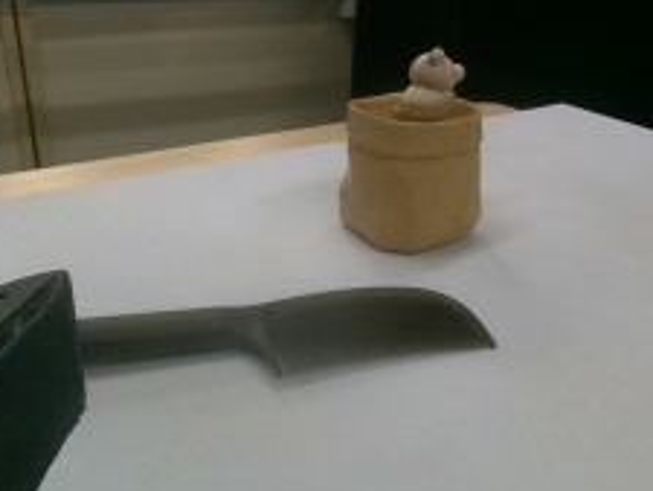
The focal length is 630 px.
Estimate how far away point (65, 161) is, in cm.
150.6
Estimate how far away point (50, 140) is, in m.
1.464
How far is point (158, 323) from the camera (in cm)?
26.4
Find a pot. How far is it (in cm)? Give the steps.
Position in the image: (413, 181)
Edges: (349, 149), (480, 149)
Span in the image = 480 - 349 = 131 px
Real span ~ 7.3 cm
Depth = focal length * real span / span in the image = 630 * 7.3 / 131 = 35.1 cm
